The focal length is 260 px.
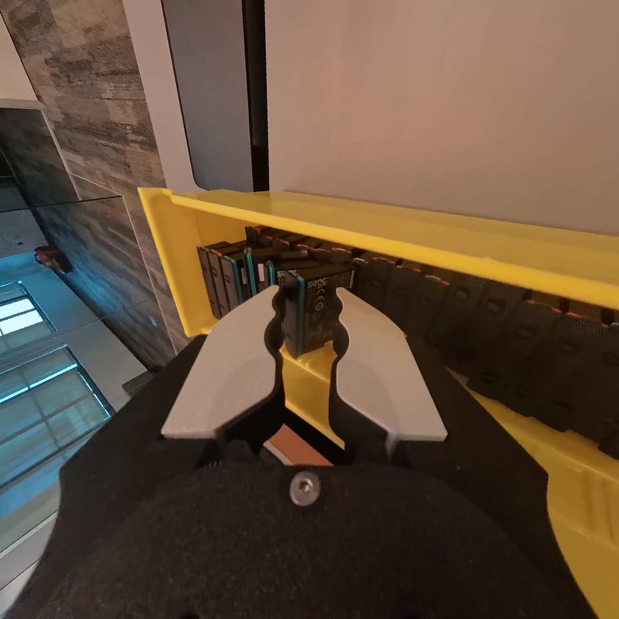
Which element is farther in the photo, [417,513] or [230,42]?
[230,42]

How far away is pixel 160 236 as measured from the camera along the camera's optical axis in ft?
0.522

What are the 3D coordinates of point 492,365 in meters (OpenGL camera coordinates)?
(0.089, -0.027, -0.126)

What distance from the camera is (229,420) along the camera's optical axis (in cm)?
6.4

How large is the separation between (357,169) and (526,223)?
0.323ft

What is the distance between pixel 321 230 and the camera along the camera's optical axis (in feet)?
0.263

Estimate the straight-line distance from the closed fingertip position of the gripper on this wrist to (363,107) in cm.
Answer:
11.3

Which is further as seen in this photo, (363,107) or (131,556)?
(363,107)

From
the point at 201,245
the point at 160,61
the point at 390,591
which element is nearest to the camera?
the point at 390,591

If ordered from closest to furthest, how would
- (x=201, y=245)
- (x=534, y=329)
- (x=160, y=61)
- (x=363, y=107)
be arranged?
(x=534, y=329) → (x=363, y=107) → (x=201, y=245) → (x=160, y=61)

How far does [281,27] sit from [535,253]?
0.650 feet

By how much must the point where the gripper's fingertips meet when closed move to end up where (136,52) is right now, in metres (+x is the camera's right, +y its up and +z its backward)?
(-0.165, 0.237, -0.105)

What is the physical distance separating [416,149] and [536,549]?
0.164 metres

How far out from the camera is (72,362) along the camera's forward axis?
451.8 cm

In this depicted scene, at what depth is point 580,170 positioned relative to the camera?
0.361 ft

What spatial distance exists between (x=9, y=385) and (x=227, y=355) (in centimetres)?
627.5

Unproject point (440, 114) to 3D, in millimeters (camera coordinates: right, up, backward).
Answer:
(66, 98, -131)

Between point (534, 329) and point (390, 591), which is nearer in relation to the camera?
point (390, 591)

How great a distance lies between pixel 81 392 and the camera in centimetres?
414.1

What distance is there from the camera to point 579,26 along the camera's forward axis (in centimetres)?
9.5

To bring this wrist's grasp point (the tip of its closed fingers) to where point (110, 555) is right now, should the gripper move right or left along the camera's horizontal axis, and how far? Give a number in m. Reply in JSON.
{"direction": "left", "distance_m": 0.030}

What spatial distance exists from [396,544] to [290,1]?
0.243m

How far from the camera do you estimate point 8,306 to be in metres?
4.708

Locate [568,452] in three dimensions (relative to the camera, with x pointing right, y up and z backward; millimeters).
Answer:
(114, -63, -115)

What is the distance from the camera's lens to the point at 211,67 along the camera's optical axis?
0.202m

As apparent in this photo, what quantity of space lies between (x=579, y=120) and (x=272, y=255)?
0.483 ft

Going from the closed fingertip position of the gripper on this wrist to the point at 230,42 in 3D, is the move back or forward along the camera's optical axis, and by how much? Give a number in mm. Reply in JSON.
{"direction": "forward", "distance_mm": 40}
